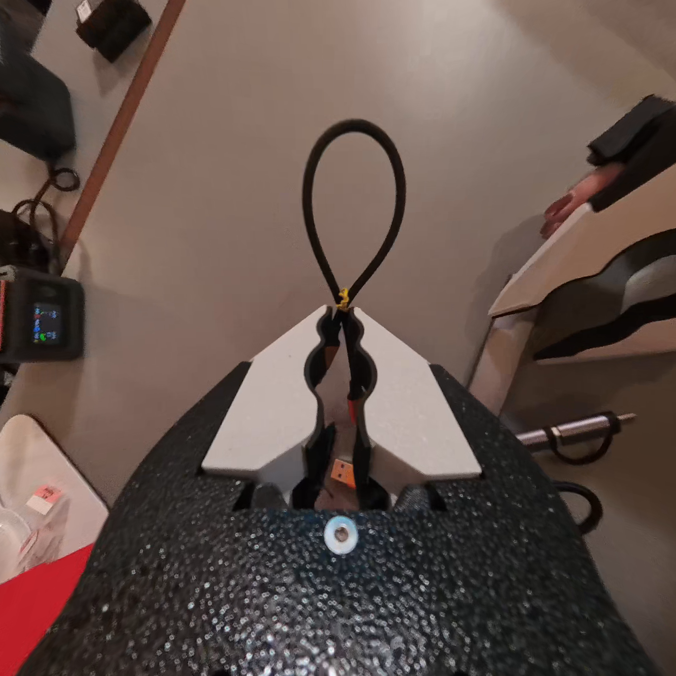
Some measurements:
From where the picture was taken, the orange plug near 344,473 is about 186 mm away.
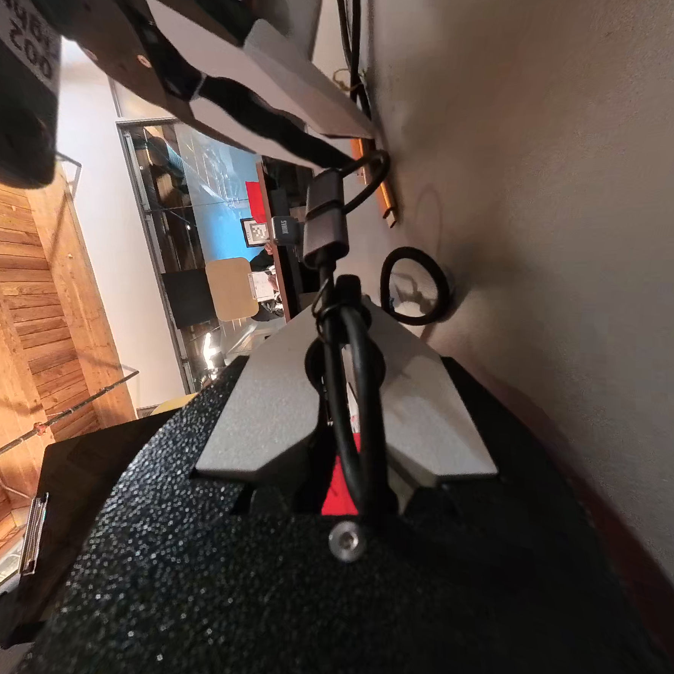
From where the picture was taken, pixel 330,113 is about 140 mm away.
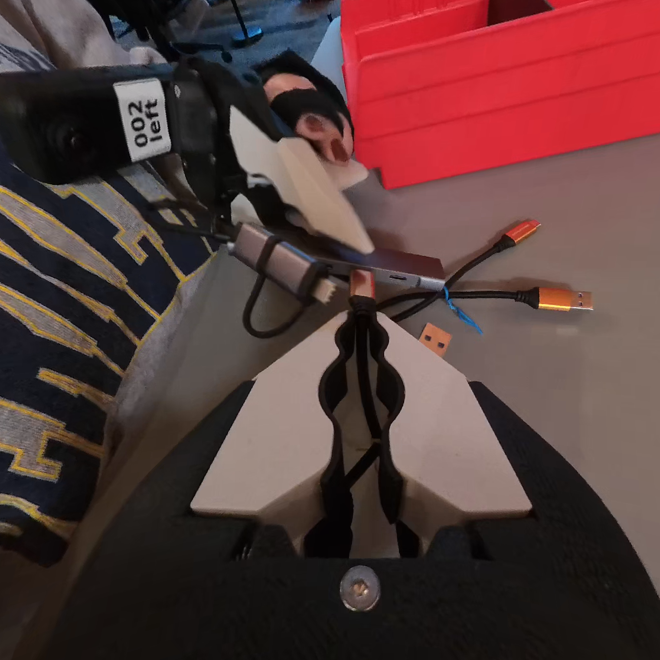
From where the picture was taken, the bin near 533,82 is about 228 mm away.
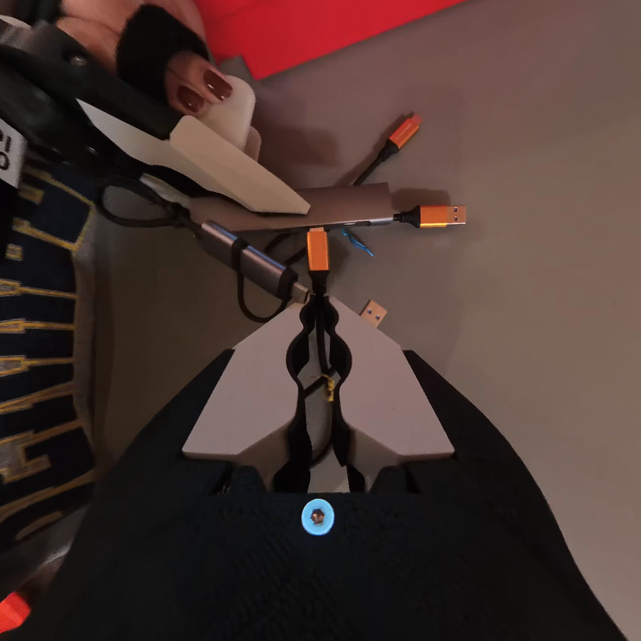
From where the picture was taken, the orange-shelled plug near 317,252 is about 134 mm away.
